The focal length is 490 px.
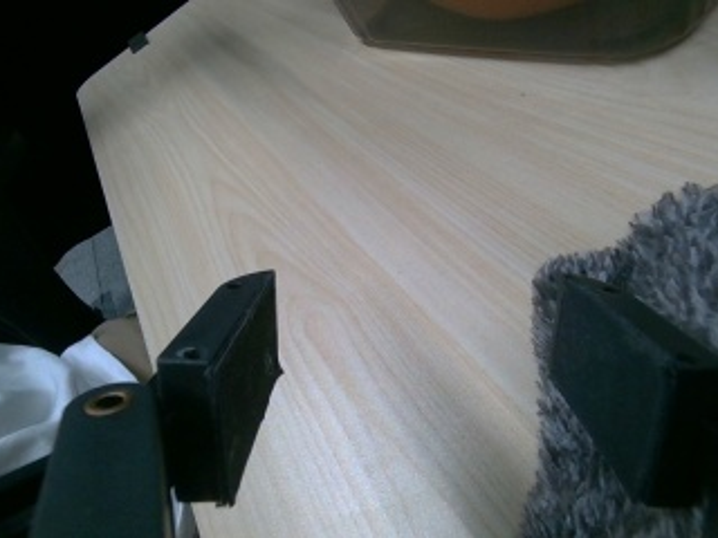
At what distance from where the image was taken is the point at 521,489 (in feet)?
0.420

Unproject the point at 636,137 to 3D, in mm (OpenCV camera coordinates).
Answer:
(102, -48, 177)

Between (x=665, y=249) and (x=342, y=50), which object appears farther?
(x=342, y=50)

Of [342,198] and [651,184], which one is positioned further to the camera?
[342,198]

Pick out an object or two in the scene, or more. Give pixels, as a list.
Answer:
- cloth [712, 279]

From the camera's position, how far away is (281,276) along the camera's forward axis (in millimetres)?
216

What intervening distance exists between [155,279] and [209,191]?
0.200 ft

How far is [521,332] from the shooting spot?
153 mm

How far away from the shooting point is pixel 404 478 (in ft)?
0.469

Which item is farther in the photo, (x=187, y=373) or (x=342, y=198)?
(x=342, y=198)

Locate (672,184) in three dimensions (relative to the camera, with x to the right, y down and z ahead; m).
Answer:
(0.104, -0.028, 0.160)

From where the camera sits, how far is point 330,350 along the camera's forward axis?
181 mm

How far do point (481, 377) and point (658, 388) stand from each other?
8.7 centimetres

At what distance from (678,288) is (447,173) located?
0.113 m

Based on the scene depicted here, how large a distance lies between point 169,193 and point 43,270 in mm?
251

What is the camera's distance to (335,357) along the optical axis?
0.586 feet

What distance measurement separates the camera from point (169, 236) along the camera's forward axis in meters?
0.275

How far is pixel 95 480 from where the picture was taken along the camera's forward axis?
53 millimetres
